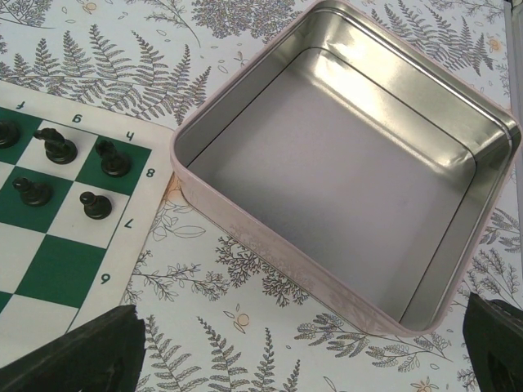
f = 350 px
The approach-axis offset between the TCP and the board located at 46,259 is 9.8 centimetres.
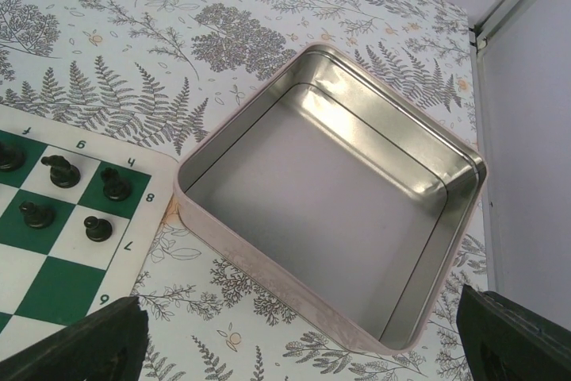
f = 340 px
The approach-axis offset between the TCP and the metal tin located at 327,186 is 19.9 centimetres.
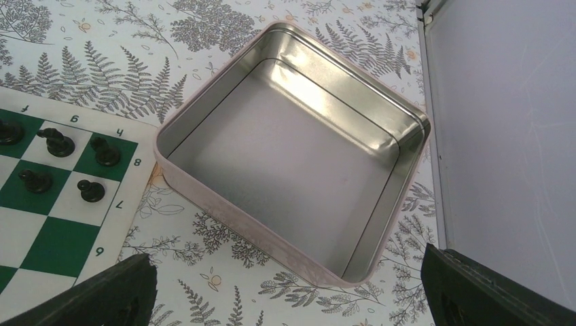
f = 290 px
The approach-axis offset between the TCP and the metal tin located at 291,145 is 20.0 centimetres.
